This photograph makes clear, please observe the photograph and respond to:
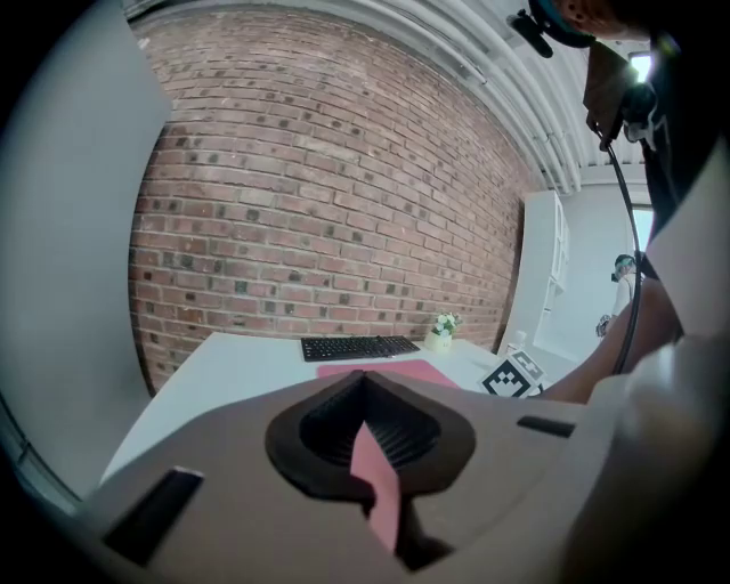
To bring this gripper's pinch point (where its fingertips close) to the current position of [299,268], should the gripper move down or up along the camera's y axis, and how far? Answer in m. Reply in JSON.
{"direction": "up", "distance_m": 0.124}

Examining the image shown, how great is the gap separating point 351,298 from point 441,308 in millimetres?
507

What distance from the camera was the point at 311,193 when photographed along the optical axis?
52.6cm

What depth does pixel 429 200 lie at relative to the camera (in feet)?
2.320

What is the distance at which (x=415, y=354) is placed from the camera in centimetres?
64.7

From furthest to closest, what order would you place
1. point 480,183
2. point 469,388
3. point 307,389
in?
point 480,183 → point 469,388 → point 307,389

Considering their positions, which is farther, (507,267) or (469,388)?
(507,267)

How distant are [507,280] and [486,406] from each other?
4.998 feet

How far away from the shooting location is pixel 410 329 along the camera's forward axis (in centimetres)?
79.5

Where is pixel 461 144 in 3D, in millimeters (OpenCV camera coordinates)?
(567, -833, 731)

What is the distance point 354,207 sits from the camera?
0.589m

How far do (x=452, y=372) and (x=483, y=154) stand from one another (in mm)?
1295

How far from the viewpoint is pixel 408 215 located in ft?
2.232

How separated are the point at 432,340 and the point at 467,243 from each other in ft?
1.872

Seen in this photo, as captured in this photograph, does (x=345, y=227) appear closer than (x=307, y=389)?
No

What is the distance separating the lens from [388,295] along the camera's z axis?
28.07 inches

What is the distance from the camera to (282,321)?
1.861 feet

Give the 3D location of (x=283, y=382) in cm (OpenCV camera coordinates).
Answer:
(-18.7, 22.1, 35.9)

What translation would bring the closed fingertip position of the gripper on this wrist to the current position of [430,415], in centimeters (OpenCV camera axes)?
(1.9, -0.3, -5.3)

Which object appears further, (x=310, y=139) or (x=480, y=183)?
(x=480, y=183)

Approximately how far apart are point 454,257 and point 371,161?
0.609 metres

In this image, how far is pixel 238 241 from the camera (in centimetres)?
46.9

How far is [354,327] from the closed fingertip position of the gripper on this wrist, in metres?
0.580

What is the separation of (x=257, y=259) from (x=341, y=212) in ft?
1.071

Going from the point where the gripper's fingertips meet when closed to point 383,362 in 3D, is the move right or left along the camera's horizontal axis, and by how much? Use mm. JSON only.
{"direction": "right", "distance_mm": 64}

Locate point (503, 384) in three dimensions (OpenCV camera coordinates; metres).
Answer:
(0.193, 0.131, 0.179)

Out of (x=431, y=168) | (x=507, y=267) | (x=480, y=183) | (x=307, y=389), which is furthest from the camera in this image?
(x=507, y=267)
